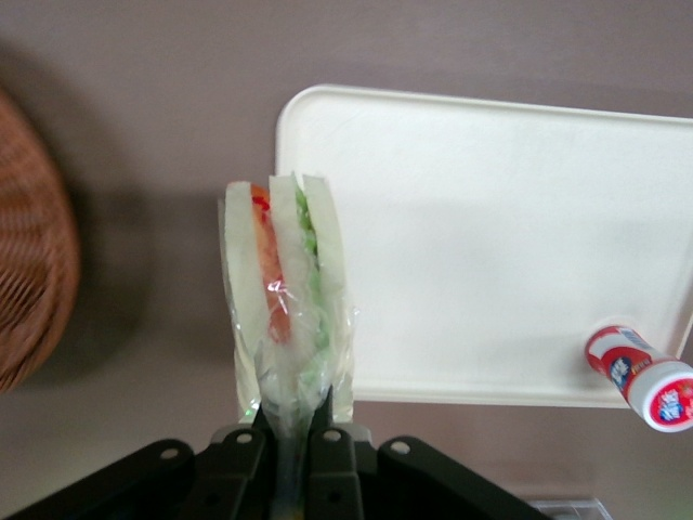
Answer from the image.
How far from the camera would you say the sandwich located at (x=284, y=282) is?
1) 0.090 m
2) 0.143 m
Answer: 2
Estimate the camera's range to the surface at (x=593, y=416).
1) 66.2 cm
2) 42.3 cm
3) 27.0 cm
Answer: 2
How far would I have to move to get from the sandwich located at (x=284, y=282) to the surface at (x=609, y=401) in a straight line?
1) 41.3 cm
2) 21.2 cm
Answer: 1
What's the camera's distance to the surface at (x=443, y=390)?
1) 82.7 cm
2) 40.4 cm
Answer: 2
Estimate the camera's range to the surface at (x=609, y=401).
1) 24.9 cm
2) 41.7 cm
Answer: 2
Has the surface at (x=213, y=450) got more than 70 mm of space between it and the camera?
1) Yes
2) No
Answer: 1
